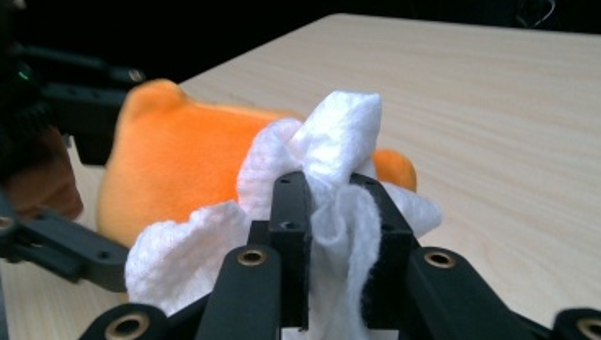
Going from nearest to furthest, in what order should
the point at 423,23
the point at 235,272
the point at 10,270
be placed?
the point at 235,272, the point at 10,270, the point at 423,23

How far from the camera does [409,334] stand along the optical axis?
0.235ft

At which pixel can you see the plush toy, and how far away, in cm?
(180, 167), 12.7 cm

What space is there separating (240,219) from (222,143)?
50mm

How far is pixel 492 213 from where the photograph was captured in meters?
0.234

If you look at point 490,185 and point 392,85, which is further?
point 392,85

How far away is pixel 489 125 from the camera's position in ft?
1.023

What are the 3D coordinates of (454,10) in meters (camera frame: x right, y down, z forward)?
(0.650, -0.672, 1.522)

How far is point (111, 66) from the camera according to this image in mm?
178

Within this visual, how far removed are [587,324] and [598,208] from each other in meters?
0.218

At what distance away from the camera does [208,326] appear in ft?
0.169

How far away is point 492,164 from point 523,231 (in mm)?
67

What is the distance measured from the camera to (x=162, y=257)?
0.288ft

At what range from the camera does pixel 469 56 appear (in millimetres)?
426

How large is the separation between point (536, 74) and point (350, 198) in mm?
372

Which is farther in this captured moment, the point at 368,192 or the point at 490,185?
the point at 490,185

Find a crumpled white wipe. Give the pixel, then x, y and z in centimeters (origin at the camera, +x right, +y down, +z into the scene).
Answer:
(327,182), at (0.7, 0.3, 9.6)

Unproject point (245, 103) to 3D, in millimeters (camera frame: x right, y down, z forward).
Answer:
(-67, -81, 435)

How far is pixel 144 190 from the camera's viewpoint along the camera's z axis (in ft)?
0.419
